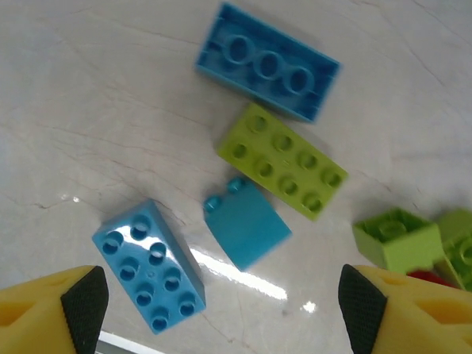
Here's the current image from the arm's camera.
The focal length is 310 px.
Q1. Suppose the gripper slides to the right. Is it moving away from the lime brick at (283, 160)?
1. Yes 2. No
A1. 2

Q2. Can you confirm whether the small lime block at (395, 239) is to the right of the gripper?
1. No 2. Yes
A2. 2

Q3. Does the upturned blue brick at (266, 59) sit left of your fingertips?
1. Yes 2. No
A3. 2

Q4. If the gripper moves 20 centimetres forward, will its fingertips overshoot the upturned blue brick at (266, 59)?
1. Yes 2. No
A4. 1

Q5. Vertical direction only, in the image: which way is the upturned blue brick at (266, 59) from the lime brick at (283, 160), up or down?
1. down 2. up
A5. 2

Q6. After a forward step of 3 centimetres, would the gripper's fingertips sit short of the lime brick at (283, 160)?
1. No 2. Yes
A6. 2

